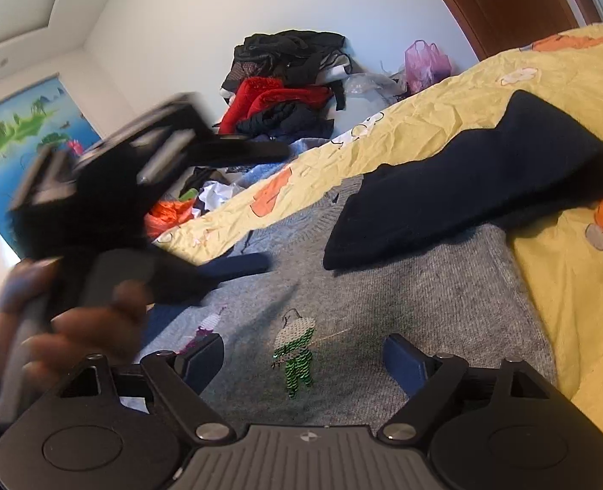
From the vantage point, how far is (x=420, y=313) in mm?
153

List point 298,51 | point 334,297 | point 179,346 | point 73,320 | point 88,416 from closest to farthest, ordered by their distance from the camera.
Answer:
point 88,416 < point 73,320 < point 334,297 < point 179,346 < point 298,51

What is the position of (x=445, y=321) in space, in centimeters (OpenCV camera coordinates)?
(6.9, 3.6, 13.8)

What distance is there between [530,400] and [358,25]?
2.303 metres

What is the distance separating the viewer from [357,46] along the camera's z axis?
1848 mm

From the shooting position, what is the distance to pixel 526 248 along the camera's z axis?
0.134 meters

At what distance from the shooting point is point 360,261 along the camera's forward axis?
0.215 m

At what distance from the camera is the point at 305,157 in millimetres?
601

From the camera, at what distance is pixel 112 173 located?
14.0 centimetres

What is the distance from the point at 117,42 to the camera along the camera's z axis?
2.183 meters

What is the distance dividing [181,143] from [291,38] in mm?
1995

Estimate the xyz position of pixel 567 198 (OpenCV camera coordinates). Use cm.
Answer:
(14.3, -2.8, 12.6)

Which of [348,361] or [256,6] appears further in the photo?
[256,6]

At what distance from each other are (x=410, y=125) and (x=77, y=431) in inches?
17.11

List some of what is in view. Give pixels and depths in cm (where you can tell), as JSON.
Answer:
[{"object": "bedspread", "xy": [575, 299], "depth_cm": 9.4}, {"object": "navy sleeve", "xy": [474, 183]}, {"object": "sweater", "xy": [431, 302], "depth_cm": 15.4}, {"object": "pink plastic bag", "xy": [426, 62], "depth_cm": 152.7}]

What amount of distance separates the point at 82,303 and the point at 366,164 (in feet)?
1.124

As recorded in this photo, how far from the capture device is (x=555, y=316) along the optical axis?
0.319 ft

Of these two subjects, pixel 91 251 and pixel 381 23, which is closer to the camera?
pixel 91 251
